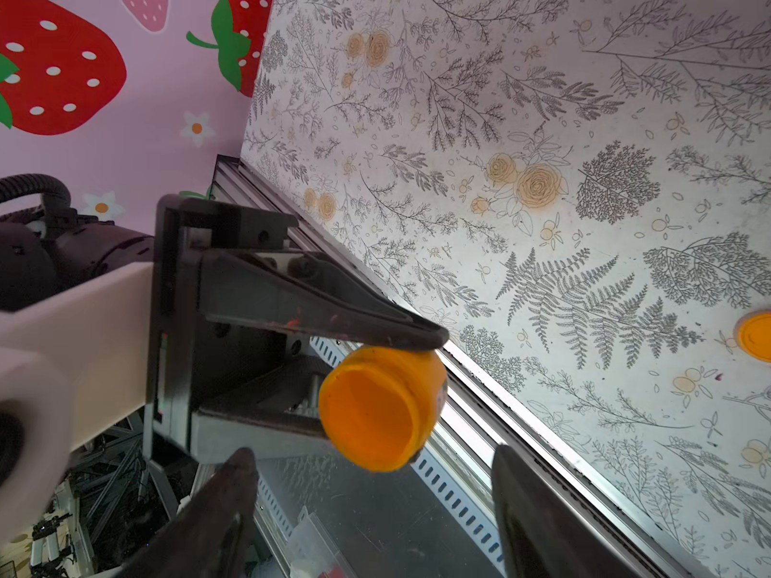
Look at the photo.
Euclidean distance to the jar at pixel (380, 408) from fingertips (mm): 19
